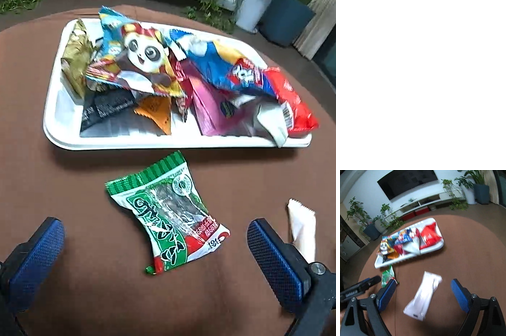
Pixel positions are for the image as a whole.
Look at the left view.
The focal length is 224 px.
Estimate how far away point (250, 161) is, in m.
0.226
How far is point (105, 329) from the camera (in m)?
0.116
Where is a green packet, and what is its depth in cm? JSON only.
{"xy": [168, 214], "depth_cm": 15.6}
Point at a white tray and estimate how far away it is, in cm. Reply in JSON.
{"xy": [61, 127], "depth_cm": 16.5}
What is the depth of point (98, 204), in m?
0.166
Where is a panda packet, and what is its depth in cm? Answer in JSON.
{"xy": [140, 58], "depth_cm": 16.8}
